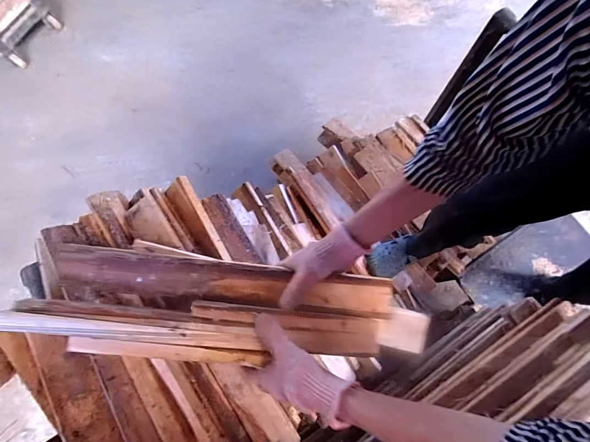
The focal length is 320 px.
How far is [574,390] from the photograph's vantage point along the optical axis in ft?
1.730

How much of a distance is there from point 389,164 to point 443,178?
713 mm

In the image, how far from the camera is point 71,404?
47.2cm

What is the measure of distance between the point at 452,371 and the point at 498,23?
861 mm

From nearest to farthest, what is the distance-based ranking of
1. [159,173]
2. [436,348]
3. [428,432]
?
[428,432]
[436,348]
[159,173]

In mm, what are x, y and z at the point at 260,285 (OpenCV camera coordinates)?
(-52, 98, 485)

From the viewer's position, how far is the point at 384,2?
7.675 feet

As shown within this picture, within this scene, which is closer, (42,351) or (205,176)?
(42,351)

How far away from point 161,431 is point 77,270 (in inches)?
10.66

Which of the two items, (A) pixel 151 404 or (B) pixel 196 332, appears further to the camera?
(A) pixel 151 404

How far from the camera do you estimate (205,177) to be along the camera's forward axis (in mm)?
2092

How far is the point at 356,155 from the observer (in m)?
1.082

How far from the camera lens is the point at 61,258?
467 millimetres

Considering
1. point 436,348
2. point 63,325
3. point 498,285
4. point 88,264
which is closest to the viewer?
point 63,325

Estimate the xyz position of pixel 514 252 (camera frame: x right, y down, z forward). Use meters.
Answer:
(0.771, 0.109, 1.123)

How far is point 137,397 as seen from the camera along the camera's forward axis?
502mm

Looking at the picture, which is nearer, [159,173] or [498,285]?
[498,285]

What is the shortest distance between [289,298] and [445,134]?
286 millimetres

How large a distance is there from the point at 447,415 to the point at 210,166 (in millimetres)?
1966

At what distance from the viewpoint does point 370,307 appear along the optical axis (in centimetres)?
50.1

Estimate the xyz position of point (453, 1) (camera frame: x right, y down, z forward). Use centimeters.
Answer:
(113.3, -157.0, 229.1)

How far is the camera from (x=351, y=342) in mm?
465
